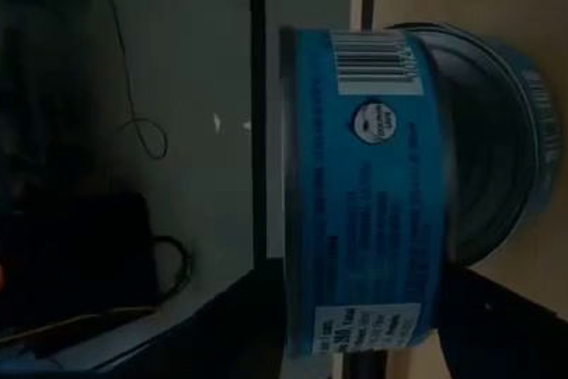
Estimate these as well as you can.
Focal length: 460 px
Input: What distance is the blue tin at x=362, y=188 from the robot's fingertips? No need to be exact.
Output: Roughly 3cm.
